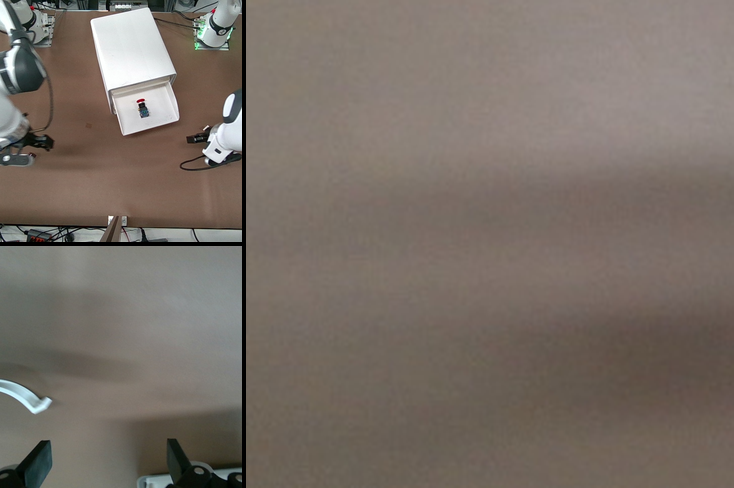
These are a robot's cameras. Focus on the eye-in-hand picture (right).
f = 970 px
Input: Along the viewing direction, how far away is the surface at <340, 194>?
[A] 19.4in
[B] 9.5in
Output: [A]
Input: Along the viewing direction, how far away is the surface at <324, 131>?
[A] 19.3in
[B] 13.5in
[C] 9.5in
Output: [A]
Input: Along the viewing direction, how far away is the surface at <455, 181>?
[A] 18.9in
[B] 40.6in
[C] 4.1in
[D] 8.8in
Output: [A]
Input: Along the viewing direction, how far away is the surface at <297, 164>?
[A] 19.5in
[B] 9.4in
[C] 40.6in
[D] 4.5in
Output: [A]
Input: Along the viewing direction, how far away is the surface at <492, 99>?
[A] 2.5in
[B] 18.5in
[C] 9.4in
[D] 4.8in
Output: [B]
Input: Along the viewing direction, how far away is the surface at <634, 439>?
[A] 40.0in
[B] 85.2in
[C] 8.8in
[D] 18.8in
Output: [D]
